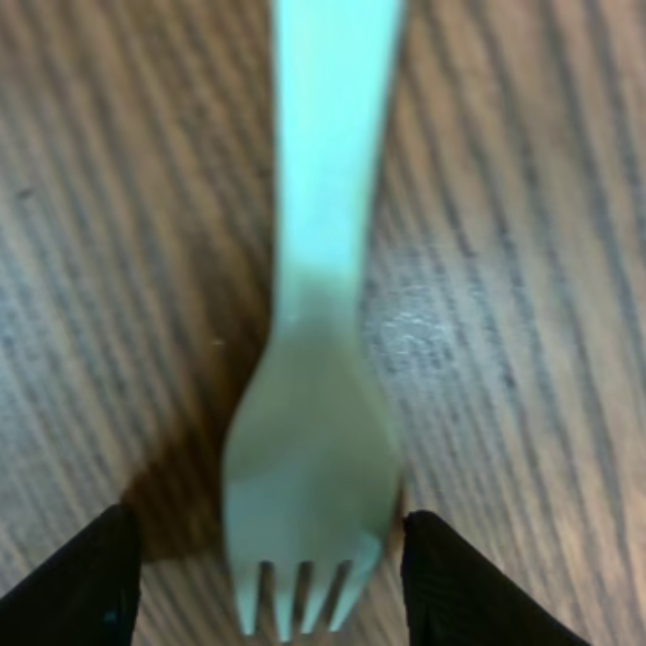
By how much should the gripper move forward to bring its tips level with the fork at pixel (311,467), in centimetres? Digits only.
0.5
